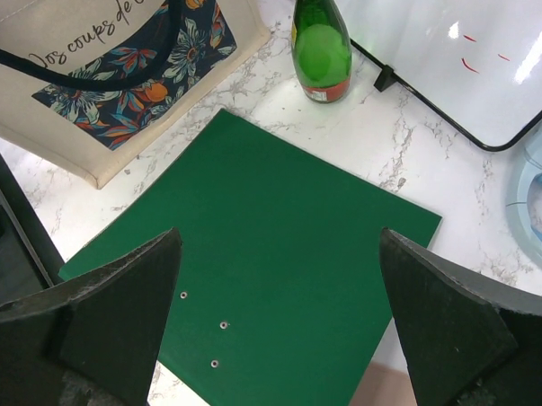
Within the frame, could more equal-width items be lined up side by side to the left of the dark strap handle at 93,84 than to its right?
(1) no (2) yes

(1) no

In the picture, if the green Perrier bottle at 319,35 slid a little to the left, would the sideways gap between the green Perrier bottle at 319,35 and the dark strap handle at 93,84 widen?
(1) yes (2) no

(2) no

